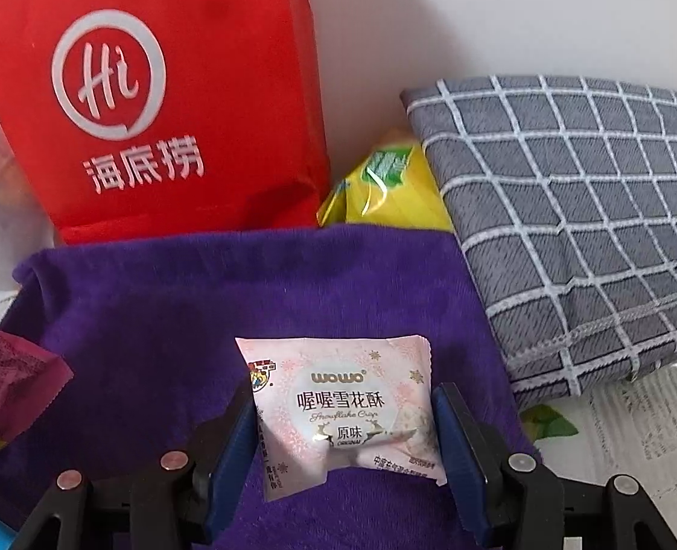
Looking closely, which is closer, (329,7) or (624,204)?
(624,204)

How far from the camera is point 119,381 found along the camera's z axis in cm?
19.6

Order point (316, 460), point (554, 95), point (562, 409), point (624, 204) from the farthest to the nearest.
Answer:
1. point (554, 95)
2. point (624, 204)
3. point (562, 409)
4. point (316, 460)

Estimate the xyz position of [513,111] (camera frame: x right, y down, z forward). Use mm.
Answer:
(126, -121, 230)

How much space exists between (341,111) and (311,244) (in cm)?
14.3

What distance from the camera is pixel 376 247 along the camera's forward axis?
0.717 feet

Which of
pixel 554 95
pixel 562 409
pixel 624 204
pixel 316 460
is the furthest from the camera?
pixel 554 95

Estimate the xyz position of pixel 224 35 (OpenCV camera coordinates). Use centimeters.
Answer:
(-5.8, -12.2, 15.3)

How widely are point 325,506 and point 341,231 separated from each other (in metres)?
0.153

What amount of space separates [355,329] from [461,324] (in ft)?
0.196

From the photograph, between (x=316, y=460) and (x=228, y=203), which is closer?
(x=316, y=460)

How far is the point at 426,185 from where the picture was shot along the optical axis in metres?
0.230

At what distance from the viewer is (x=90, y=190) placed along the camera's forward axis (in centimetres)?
21.9

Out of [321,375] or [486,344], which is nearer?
[321,375]

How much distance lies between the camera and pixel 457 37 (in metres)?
0.248

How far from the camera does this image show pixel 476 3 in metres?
0.225

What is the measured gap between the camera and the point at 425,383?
11.3 centimetres

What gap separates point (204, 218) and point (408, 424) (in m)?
0.194

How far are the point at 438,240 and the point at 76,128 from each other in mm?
240

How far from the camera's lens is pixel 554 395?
0.149 m

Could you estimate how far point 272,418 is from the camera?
0.096 meters

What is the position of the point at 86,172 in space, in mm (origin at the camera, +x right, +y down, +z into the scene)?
(-175, -74, 208)

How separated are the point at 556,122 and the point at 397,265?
0.170 meters
